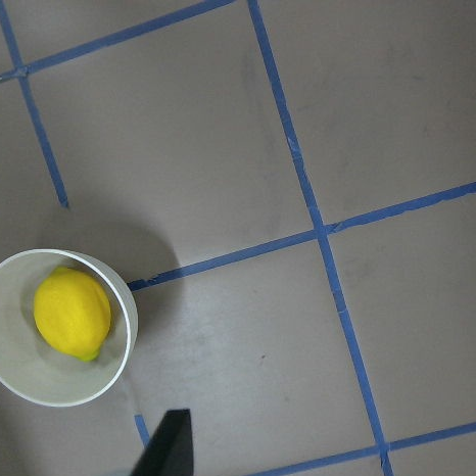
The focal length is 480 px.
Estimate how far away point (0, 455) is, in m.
0.535
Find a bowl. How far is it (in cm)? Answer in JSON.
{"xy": [10, 373], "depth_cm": 45.2}
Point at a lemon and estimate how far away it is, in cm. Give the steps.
Pixel: (73, 312)
Edges: (34, 292), (110, 331)
Size in the image = sqrt((110 - 34)^2 + (331 - 292)^2) = 85 px
True size: about 7.8 cm
Distance = focal length * true size / size in the image = 480 * 7.8 / 85 = 44.0 cm
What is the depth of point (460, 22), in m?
0.433
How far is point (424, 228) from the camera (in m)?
0.463
